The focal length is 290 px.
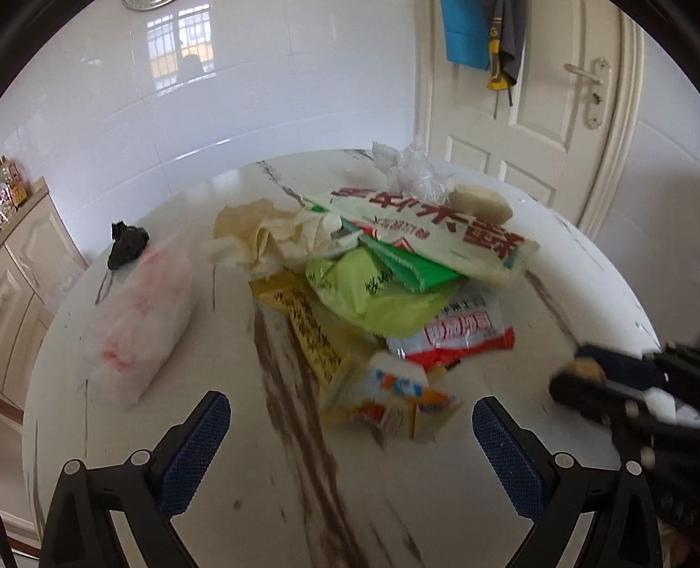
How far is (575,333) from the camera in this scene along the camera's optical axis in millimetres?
177

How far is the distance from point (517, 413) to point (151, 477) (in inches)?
6.90

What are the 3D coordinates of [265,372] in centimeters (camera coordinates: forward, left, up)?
(17.2, 5.2, -5.3)

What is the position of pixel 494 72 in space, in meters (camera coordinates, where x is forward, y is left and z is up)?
(0.699, -0.458, 0.699)

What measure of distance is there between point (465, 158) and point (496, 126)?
0.246 metres

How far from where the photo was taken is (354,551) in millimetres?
96

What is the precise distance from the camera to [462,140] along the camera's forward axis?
111.6 cm

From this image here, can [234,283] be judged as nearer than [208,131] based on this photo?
Yes

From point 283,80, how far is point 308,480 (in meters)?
1.259

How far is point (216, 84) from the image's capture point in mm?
852

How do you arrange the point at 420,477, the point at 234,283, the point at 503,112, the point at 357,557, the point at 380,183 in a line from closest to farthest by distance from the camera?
the point at 357,557 → the point at 420,477 → the point at 234,283 → the point at 380,183 → the point at 503,112

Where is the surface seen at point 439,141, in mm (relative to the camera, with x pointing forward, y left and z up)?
(1251, -414, 676)

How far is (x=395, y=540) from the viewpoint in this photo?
0.100 m

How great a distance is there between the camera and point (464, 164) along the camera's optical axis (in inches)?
46.06

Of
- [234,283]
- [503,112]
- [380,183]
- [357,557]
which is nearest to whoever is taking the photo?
[357,557]

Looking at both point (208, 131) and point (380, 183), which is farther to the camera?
point (208, 131)

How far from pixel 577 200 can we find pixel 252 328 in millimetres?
995

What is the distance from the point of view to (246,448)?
0.447ft

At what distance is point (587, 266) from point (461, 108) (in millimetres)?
1097

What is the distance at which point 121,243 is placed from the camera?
24.1cm

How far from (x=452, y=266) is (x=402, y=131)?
142.4 centimetres

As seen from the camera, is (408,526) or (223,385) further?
(223,385)

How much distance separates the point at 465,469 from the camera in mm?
124
